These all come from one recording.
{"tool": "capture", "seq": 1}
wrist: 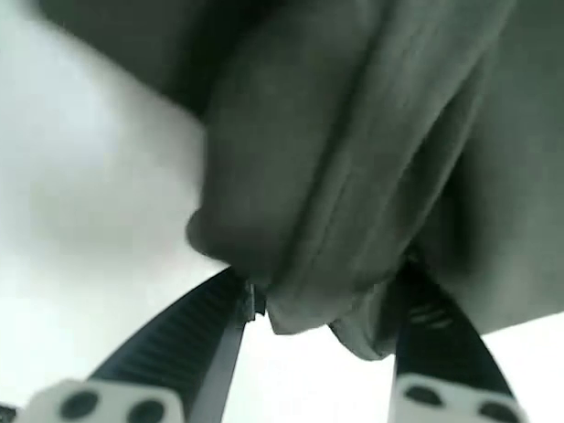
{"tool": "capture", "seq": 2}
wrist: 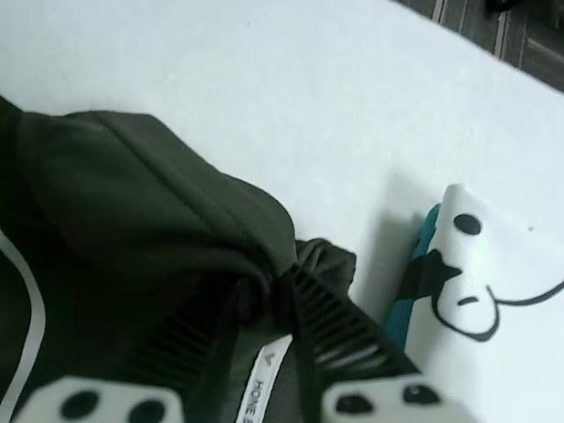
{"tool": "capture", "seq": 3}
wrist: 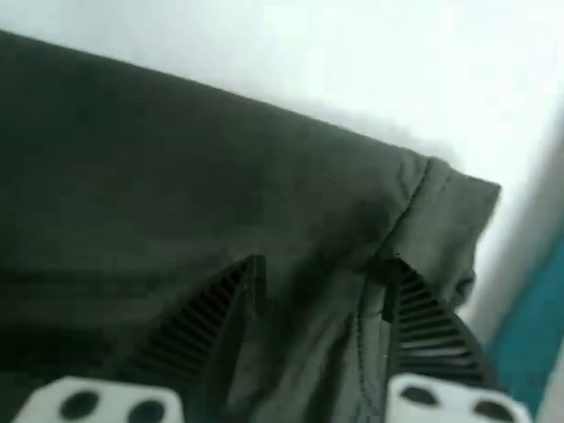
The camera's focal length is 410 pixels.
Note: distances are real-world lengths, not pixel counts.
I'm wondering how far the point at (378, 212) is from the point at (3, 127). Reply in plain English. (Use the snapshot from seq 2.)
The distance of the point at (3, 127) from the point at (378, 212) is about 0.167 metres.

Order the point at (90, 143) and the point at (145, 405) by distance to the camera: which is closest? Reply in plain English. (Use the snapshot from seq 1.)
For the point at (90, 143) versus the point at (145, 405), closer to the camera is the point at (145, 405).

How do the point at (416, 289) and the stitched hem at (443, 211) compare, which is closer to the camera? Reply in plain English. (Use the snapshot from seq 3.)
Comparing the point at (416, 289) with the stitched hem at (443, 211), the nearer to the camera is the point at (416, 289).

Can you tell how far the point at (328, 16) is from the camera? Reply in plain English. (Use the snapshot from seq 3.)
Relative to the camera, the point at (328, 16) sits at a depth of 0.141 metres.

